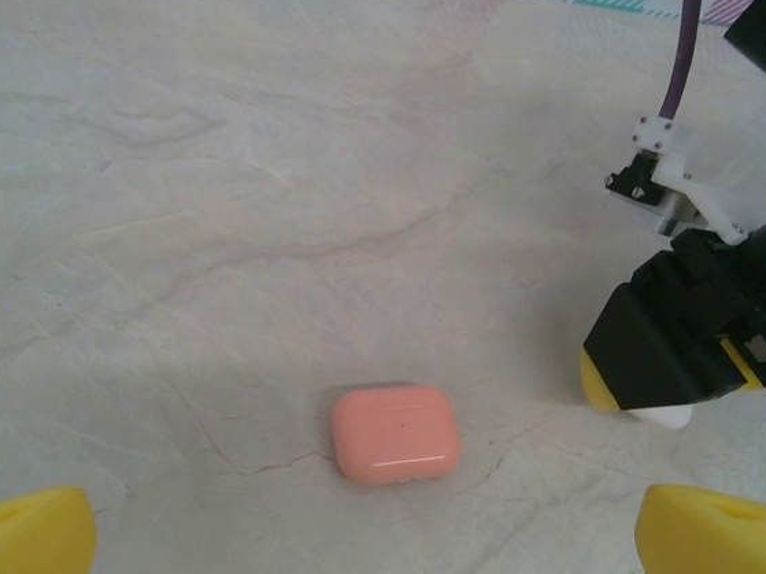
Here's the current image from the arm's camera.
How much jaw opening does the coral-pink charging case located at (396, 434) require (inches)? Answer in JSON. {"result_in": 2.3}
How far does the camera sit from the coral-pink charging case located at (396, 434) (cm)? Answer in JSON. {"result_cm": 24.7}
